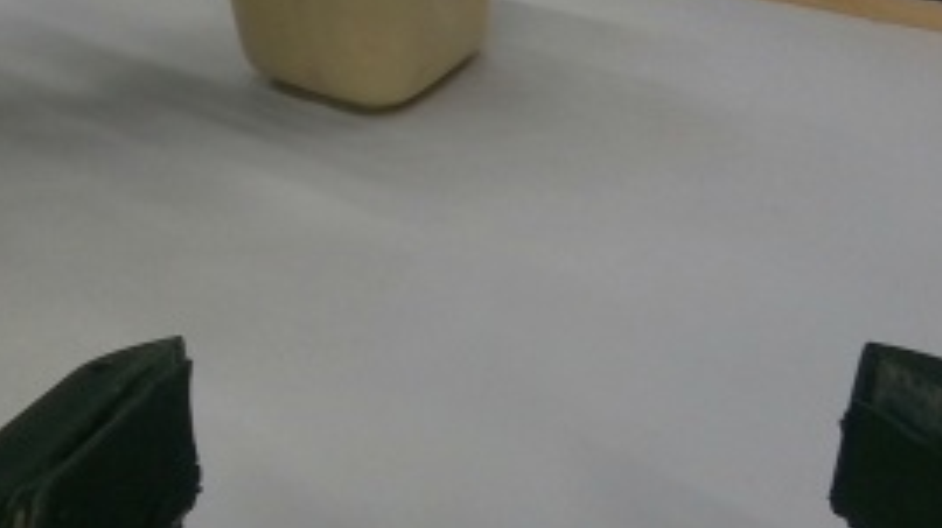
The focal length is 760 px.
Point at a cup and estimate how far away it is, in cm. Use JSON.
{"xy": [355, 1], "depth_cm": 25.5}
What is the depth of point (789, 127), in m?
0.278
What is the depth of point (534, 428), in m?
0.184
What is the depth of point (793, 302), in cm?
21.2
